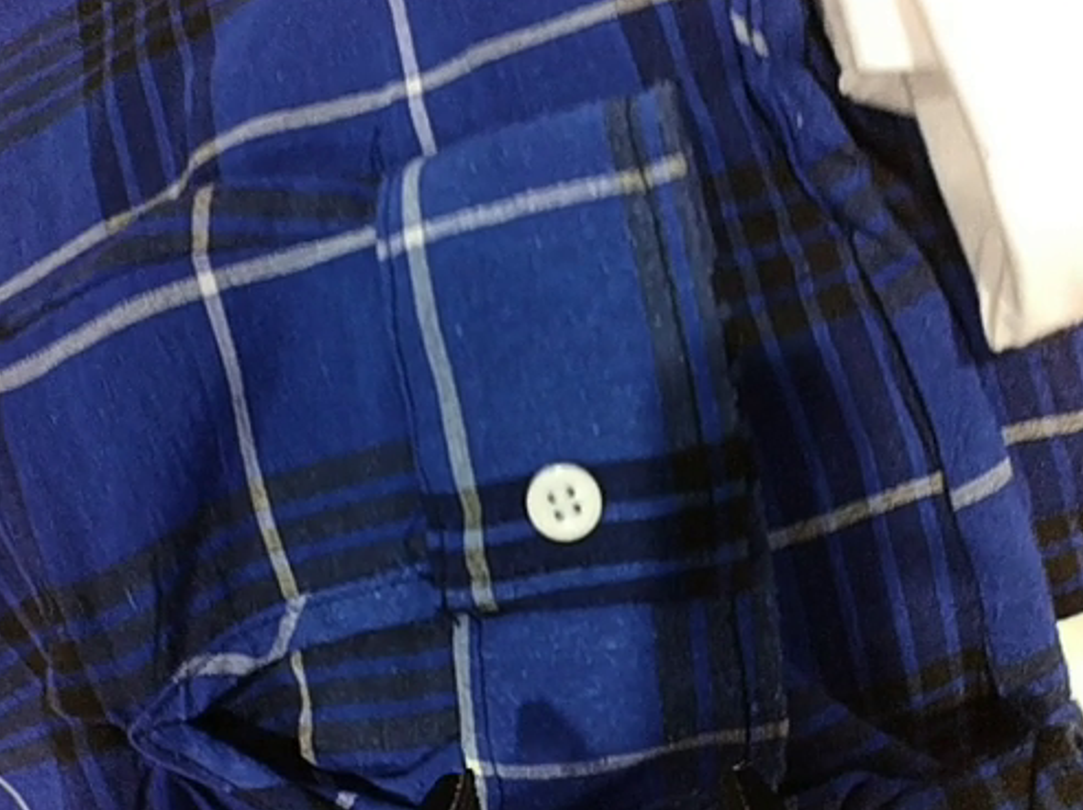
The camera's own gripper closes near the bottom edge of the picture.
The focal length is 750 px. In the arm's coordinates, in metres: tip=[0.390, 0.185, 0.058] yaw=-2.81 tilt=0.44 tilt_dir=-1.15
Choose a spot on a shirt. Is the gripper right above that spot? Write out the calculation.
Shirt: at (211, 336)
Going straight down, the gripper lands at: (603, 729)
Offset right in the picture ≈ -0.064 m
Offset up in the picture ≈ 0.069 m
Picture right, in the arm's axes = (cos(yaw), sin(yaw)) = (cos(-2.81), sin(-2.81)) = (-0.946, -0.326)
Picture up, in the arm's axes = (-sin(yaw), cos(yaw)) = (0.326, -0.946)
Move = offset right × picture right + offset up × picture up = -0.064 × (-0.946, -0.326) + 0.069 × (0.326, -0.946) = (0.083, -0.044) m
Goal = tip + move = (0.390, 0.185) + (0.083, -0.044) = (0.473, 0.141) m
Distance to move = √(0.083² + (-0.044)²) = 0.094 m
Lined up (within 0.02 m)? 0.094 ≥ 0.02, so no
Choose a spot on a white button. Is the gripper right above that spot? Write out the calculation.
White button: at (563, 501)
Going straight down, the gripper lands at: (603, 729)
Offset right in the picture ≈ -0.005 m
Offset up in the picture ≈ 0.040 m
Picture right, in the arm's axes = (cos(yaw), sin(yaw)) = (cos(-2.81), sin(-2.81)) = (-0.946, -0.326)
Picture up, in the arm's axes = (-sin(yaw), cos(yaw)) = (0.326, -0.946)
Move = offset right × picture right + offset up × picture up = -0.005 × (-0.946, -0.326) + 0.040 × (0.326, -0.946) = (0.018, -0.036) m
Goal = tip + move = (0.390, 0.185) + (0.018, -0.036) = (0.408, 0.149) m
Distance to move = √(0.018² + (-0.036)²) = 0.040 m
Lined up (within 0.02 m)? 0.040 ≥ 0.02, so no
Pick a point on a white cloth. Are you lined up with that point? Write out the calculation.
White cloth: at (1068, 95)
Going straight down, the gripper lands at: (603, 729)
Offset right in the picture ≈ 0.068 m
Offset up in the picture ≈ 0.096 m
Picture right, in the arm's axes = (cos(yaw), sin(yaw)) = (cos(-2.81), sin(-2.81)) = (-0.946, -0.326)
Picture up, in the arm's axes = (-sin(yaw), cos(yaw)) = (0.326, -0.946)
Move = offset right × picture right + offset up × picture up = 0.068 × (-0.946, -0.326) + 0.096 × (0.326, -0.946) = (-0.033, -0.113) m
Goal = tip + move = (0.390, 0.185) + (-0.033, -0.113) = (0.357, 0.072) m
Distance to move = √((-0.033)² + (-0.113)²) = 0.118 m
Lined up (within 0.02 m)? 0.118 ≥ 0.02, so no
